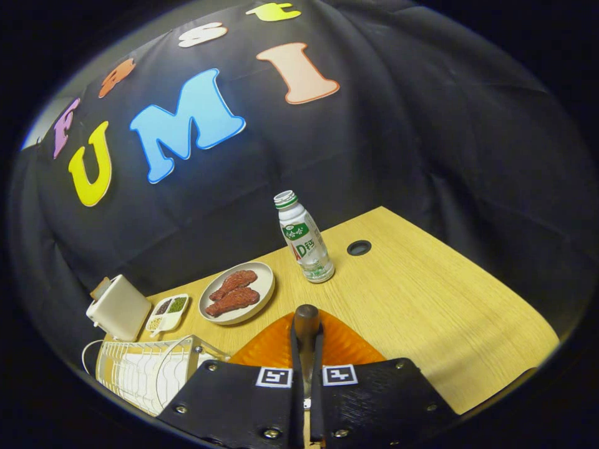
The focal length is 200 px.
3D dist the spoon seen at <306, 321> to the wooden table seen at <433, 299>: 9.0 in
farther one between the bottle seen at <304, 237> and the surface at <389, 216>: The surface at <389, 216>
the wooden table seen at <433, 299> depth (from camera): 8.8 in
the small tray seen at <167, 312> depth value: 17.0 in
camera-to-orange plate seen at <339, 346> distance: 3.5 in
3D dist the orange plate seen at <339, 346> to the bottle seen at <304, 237>: 9.7 in
depth reading for the spoon seen at <306, 321>: 4.0 in
